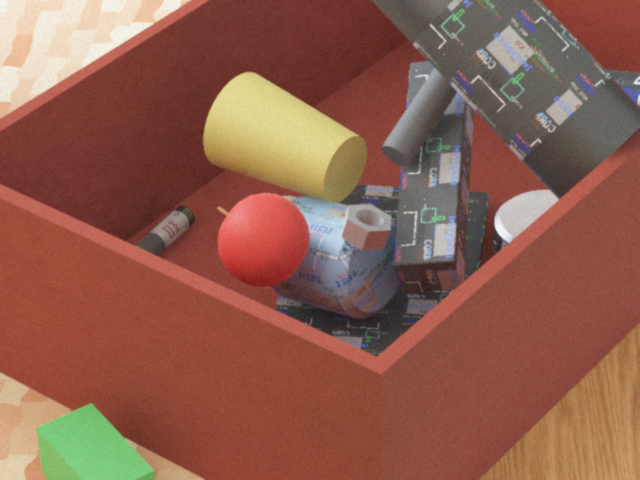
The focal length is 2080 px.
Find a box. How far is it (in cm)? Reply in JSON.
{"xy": [435, 199], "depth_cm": 154.0}
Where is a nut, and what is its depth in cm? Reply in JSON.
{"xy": [366, 227], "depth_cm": 148.3}
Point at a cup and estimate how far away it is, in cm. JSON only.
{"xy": [282, 140], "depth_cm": 154.3}
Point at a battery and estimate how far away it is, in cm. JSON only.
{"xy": [167, 231], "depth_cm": 166.5}
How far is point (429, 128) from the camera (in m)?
1.56
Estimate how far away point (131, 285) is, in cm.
139.6
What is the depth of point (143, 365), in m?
1.43
